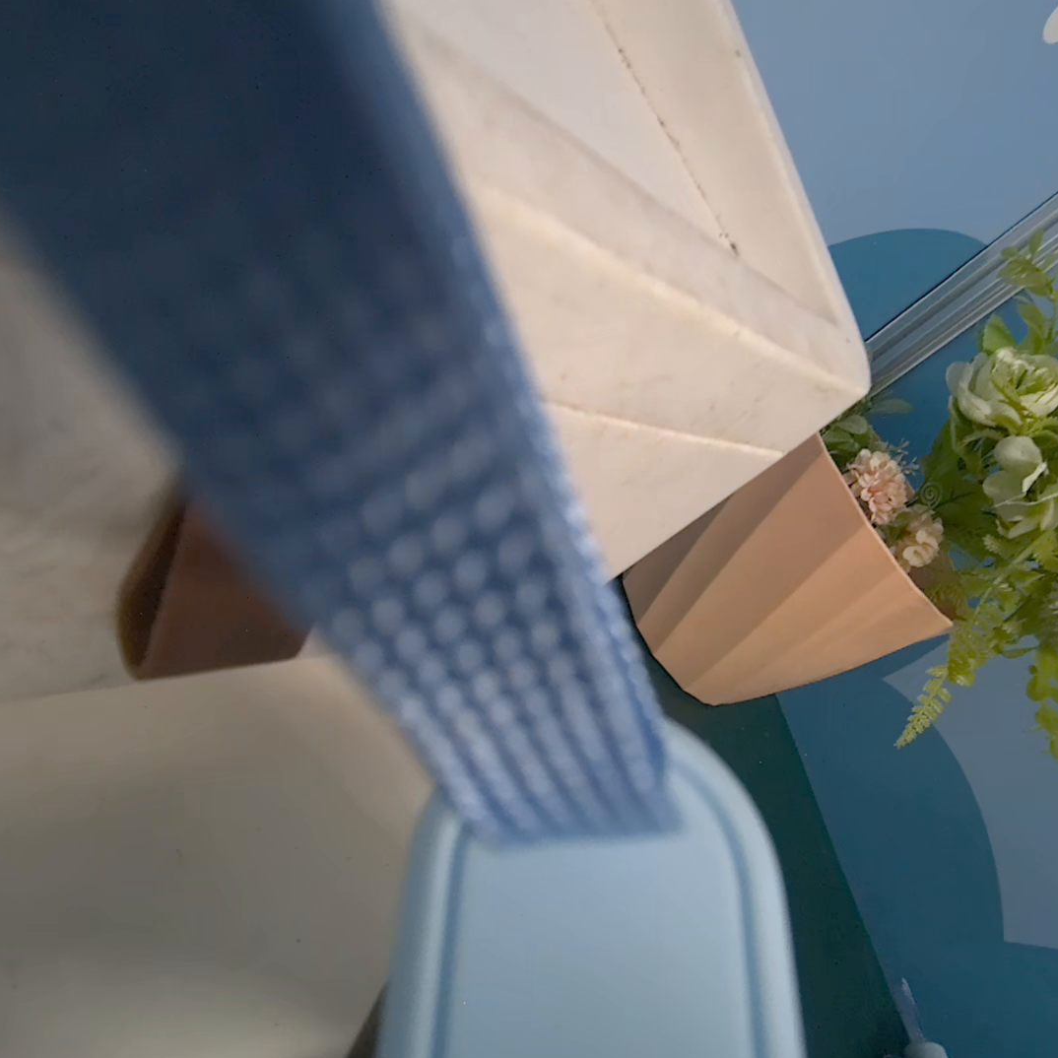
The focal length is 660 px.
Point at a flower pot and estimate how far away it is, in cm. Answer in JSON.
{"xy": [775, 593], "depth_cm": 40.1}
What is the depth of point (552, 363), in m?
0.08
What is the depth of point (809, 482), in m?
0.37
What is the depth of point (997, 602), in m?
0.36
